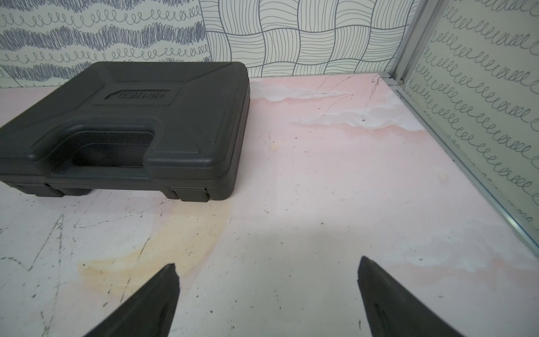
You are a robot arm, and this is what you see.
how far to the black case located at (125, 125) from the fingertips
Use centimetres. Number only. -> 19.0
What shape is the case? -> The case is roughly rectangular with rounded corners.
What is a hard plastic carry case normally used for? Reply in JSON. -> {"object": "hard plastic carry case", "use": "storing and carrying tools or equipment"}
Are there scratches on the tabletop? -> Yes, the tabletop has dark scratches on it.
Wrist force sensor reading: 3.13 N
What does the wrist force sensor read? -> The wrist force sensor reads 3.13 N.
